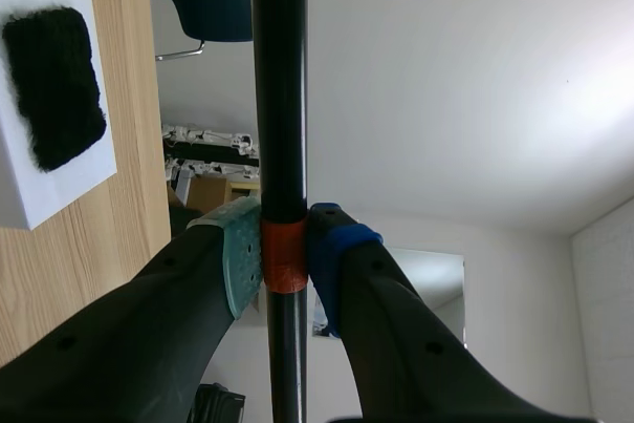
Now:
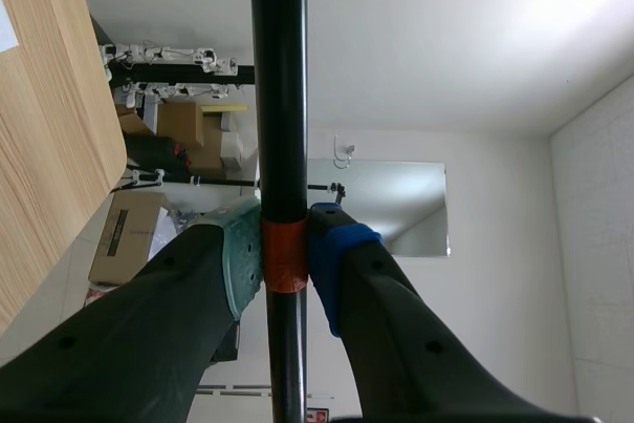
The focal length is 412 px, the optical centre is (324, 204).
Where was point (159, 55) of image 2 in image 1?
[201, 136]
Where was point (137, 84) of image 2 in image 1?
[176, 160]
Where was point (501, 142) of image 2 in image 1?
[521, 238]
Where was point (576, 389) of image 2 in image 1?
out of view
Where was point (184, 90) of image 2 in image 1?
[218, 169]
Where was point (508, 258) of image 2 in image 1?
[528, 360]
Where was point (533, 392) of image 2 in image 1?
out of view
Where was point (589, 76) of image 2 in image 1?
[608, 183]
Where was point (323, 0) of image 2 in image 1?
[355, 100]
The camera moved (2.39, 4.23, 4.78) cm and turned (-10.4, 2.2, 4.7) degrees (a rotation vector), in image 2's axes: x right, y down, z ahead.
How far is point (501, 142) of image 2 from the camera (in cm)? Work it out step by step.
Match in image 1: (521, 238)
Lens distortion: small
Without the rotation = (521, 238) rotated by (10.4, -2.2, -4.7) degrees = (502, 148)
Parallax in y = 148 − 142 = 6 px, too small to triangulate
Depth by eye ≈ 287.6 cm
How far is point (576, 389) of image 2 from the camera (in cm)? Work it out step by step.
Match in image 1: out of view, so can't triangulate
Depth by eye ≈ 253.9 cm
